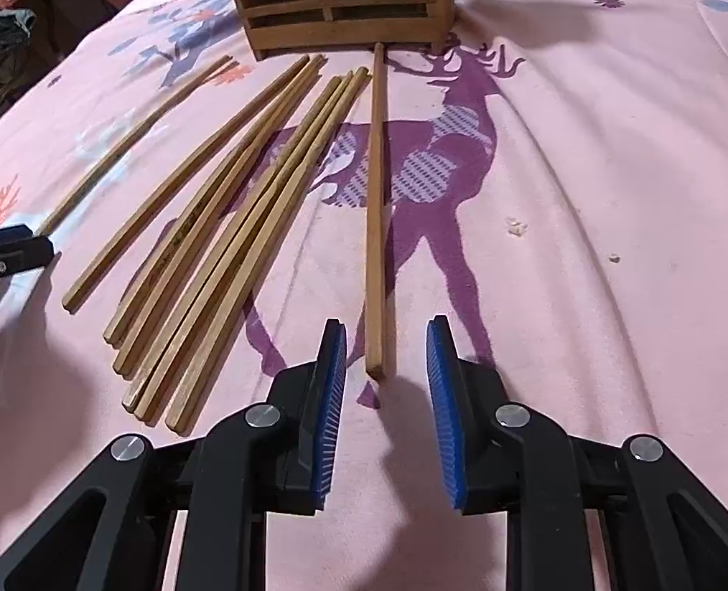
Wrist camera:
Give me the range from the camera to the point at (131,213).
Its depth is about 214 mm.
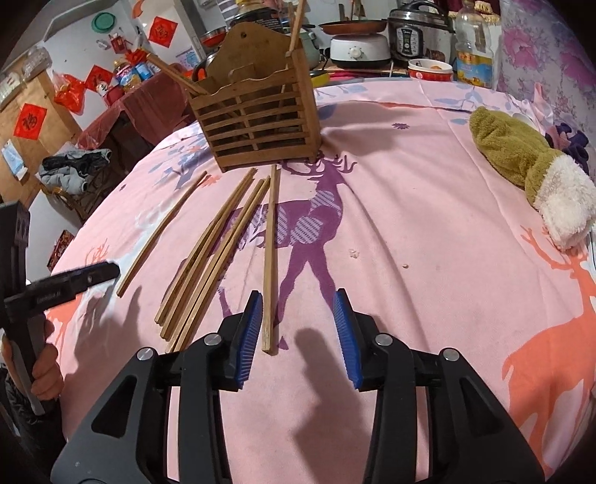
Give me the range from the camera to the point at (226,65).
Its depth is about 236 mm.
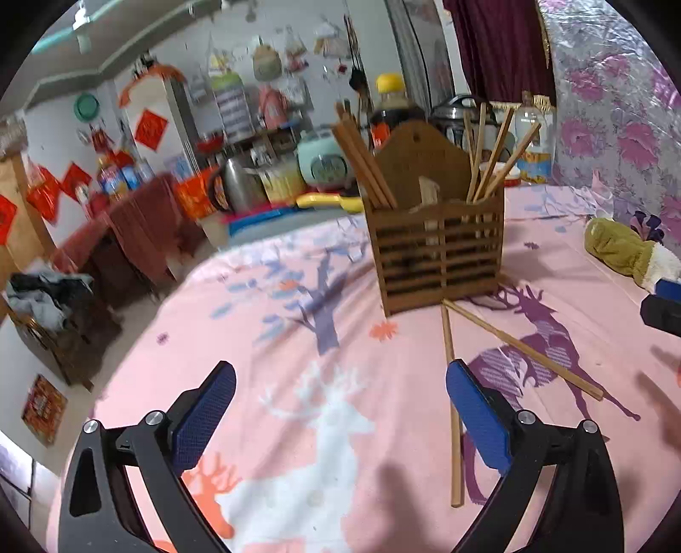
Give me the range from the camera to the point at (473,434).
Its depth is about 79 mm.
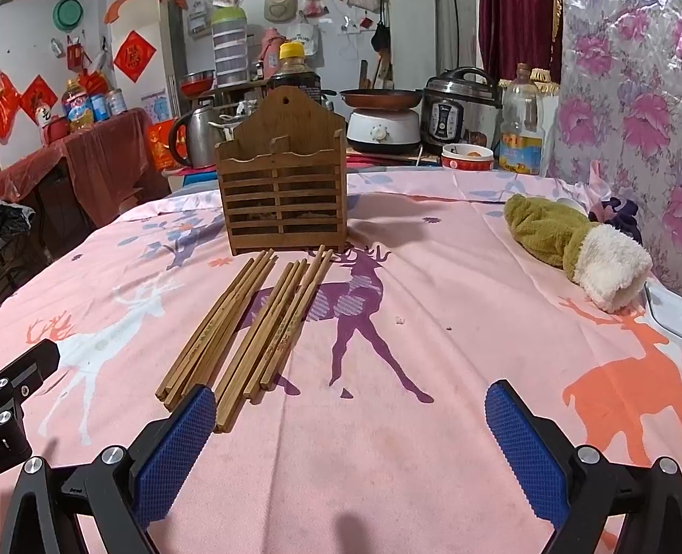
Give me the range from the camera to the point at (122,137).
Its depth is about 1566 mm.
